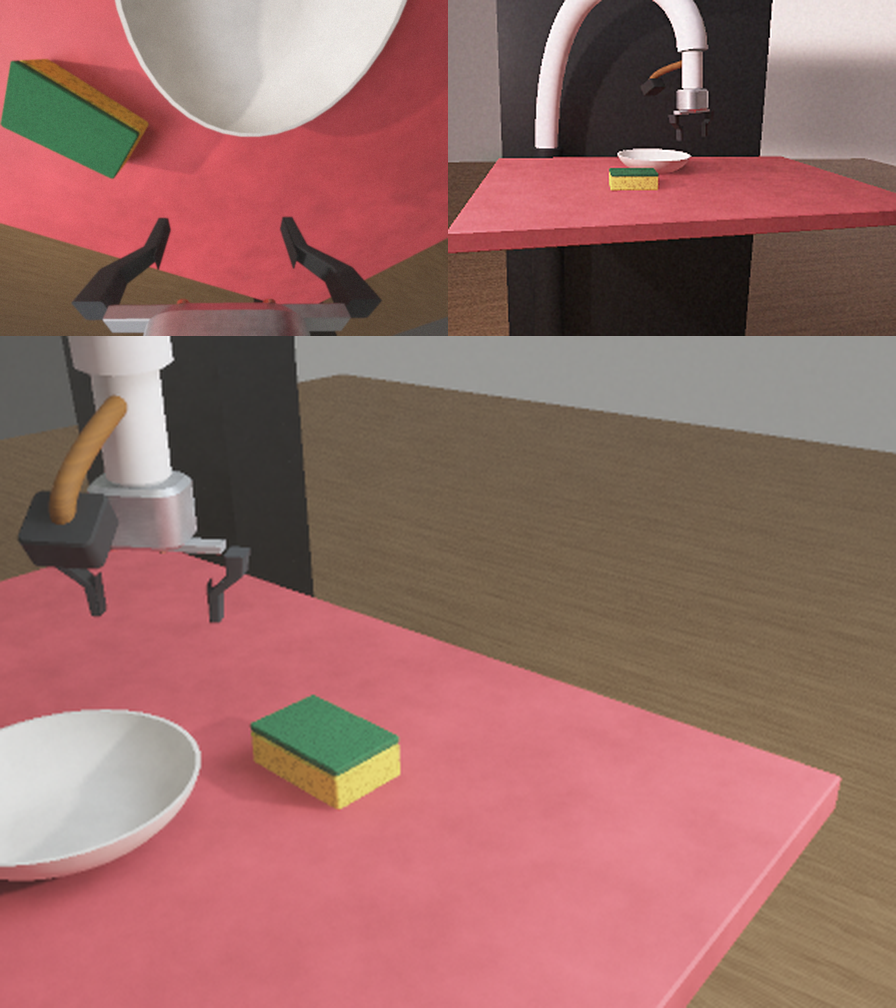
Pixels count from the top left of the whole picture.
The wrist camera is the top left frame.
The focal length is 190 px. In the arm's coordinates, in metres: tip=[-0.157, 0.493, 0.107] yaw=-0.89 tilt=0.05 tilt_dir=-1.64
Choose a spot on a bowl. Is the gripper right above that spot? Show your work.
Bowl: pixel (256, 56)
Spot straight below the gripper: (221, 158)
Offset right in the image ≈ 0.032 m
Offset up in the image ≈ 0.100 m
Image right, in the arm's axes = (cos(yaw), sin(yaw)) = (cos(-0.89), sin(-0.89)) = (0.629, -0.777)
Image up, in the arm's axes = (-sin(yaw), cos(yaw)) = (0.777, 0.629)
Move = offset right × image right + offset up × image up = 0.032 × (0.629, -0.777) + 0.100 × (0.777, 0.629) = (0.098, 0.038) m
New position = tip + move = (-0.157, 0.493) + (0.098, 0.038) = (-0.059, 0.531) m
Distance to move = √(0.098² + 0.038²) = 0.105 m
Lined up (within 0.02 m)? 0.105 ≥ 0.02, so no
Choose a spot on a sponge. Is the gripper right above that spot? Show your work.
Sponge: pixel (69, 116)
Spot straight below the gripper: (221, 158)
Offset right in the image ≈ -0.121 m
Offset up in the image ≈ 0.062 m
Image right, in the arm's axes = (cos(yaw), sin(yaw)) = (cos(-0.89), sin(-0.89)) = (0.629, -0.777)
Image up, in the arm's axes = (-sin(yaw), cos(yaw)) = (0.777, 0.629)
Move = offset right × image right + offset up × image up = -0.121 × (0.629, -0.777) + 0.062 × (0.777, 0.629) = (-0.028, 0.133) m
New position = tip + move = (-0.157, 0.493) + (-0.028, 0.133) = (-0.185, 0.626) m
Distance to move = √((-0.028)² + 0.133²) = 0.136 m
Lined up (within 0.02 m)? 0.136 ≥ 0.02, so no
